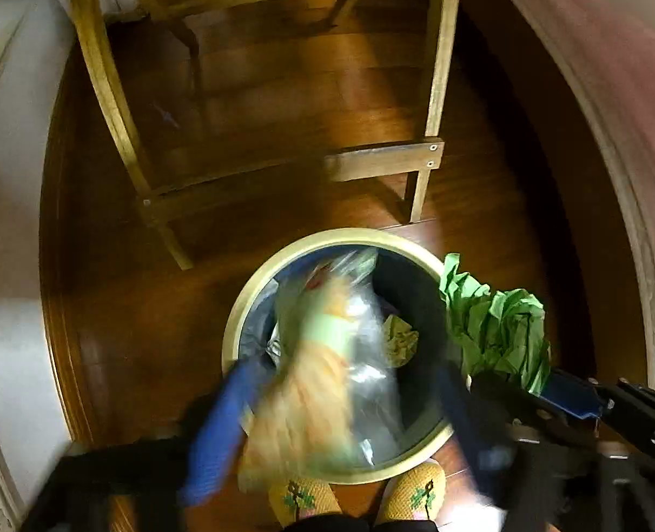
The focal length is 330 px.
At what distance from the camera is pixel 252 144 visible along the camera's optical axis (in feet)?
1.884

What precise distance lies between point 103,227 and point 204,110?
0.295 meters

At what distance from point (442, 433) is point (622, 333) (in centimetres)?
43.4

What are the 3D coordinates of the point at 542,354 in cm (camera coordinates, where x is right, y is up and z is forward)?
(11.1, -4.5, 14.1)

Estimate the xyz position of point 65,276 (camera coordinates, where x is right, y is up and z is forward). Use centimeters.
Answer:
(-49.8, -1.2, 48.8)

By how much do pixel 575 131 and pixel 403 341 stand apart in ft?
1.462

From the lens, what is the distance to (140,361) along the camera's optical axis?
0.494 m

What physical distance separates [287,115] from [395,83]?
0.795 ft

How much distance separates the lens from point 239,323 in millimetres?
280

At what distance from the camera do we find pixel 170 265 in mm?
520

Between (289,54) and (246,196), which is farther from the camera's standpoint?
(289,54)

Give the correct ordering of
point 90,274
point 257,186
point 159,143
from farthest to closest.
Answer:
point 159,143
point 90,274
point 257,186

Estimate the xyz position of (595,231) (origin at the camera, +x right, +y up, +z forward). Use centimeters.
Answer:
(45.8, 6.6, 43.2)

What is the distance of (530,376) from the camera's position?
140 mm

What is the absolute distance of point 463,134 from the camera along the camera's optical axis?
60.2cm

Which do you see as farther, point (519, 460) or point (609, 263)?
point (609, 263)

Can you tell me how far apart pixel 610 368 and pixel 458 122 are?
0.588m

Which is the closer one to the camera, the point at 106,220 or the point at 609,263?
the point at 609,263

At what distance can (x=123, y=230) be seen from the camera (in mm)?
519

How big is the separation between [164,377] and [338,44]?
0.758 metres

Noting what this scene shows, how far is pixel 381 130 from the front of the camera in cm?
60.3

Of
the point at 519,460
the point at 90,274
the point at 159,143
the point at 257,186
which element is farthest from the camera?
the point at 159,143

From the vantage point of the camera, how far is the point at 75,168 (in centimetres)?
52.3
